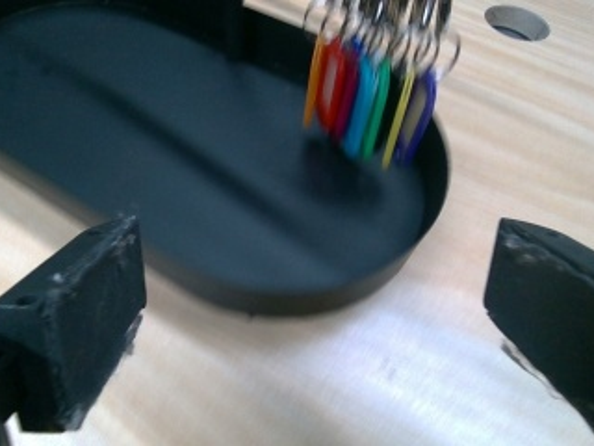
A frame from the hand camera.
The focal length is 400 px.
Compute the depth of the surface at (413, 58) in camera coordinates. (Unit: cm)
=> 16.7 centimeters.
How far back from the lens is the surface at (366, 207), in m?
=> 0.199 meters.
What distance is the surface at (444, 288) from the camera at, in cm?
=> 18.0 centimeters.
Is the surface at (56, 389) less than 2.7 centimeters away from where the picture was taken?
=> Nope.
